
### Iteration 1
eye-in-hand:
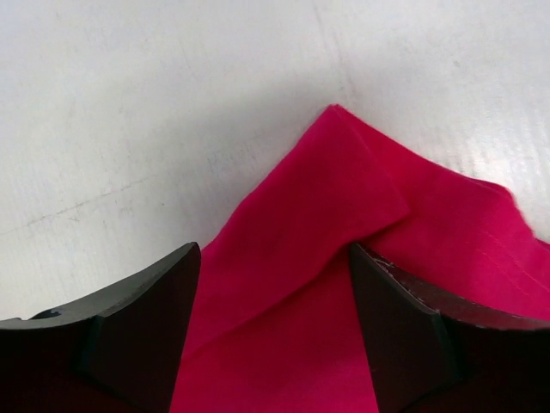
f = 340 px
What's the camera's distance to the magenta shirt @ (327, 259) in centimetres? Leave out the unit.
15

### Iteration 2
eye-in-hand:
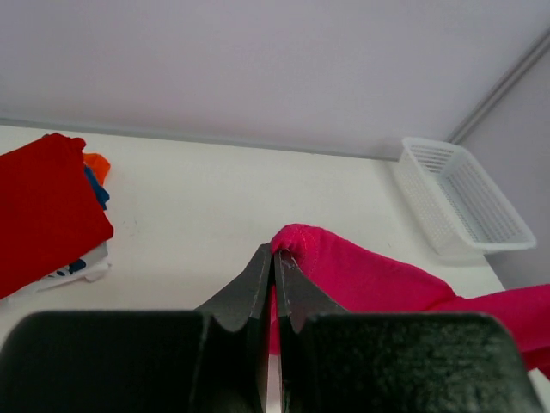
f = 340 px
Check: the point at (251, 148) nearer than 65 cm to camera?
Nope

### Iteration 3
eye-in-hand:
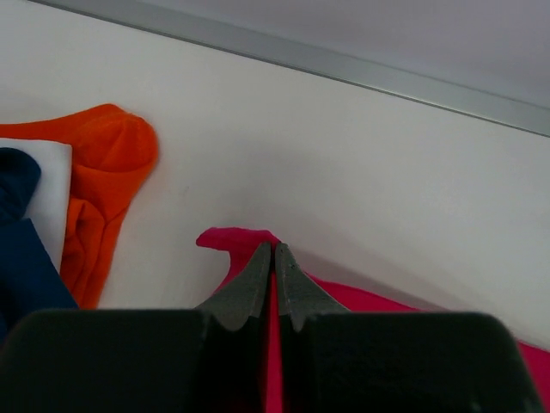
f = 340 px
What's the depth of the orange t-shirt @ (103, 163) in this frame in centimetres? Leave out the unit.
23
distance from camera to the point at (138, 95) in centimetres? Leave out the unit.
26

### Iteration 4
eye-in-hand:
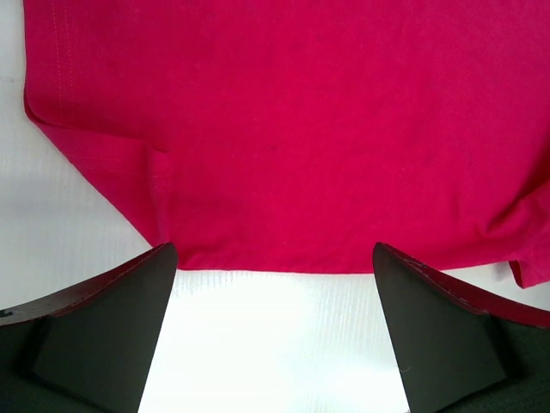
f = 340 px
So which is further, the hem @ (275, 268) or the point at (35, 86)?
hem @ (275, 268)
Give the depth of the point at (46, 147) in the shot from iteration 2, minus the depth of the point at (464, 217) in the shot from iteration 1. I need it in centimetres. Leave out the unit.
33
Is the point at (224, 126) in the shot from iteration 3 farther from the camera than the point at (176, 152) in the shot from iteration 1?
Yep
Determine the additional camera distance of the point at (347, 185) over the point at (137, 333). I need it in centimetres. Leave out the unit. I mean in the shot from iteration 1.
6
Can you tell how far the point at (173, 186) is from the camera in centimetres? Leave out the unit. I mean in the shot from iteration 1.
18
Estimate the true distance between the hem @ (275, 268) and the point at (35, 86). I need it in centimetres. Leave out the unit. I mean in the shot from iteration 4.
20
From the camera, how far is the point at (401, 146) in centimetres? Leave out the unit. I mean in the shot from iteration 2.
100
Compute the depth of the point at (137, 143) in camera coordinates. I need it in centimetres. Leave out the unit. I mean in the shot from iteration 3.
23
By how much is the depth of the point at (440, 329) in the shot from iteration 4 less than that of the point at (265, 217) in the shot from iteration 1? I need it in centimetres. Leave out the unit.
7
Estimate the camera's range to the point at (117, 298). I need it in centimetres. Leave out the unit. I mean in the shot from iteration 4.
10
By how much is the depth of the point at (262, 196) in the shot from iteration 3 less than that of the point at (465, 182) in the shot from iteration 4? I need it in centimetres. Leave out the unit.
10
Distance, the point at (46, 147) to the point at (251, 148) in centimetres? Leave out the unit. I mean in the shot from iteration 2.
45
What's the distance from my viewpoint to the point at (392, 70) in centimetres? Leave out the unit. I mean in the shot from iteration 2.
77
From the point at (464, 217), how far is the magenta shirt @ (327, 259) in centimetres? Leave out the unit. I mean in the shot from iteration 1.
6
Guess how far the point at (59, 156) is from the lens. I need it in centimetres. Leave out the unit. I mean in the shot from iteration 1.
19
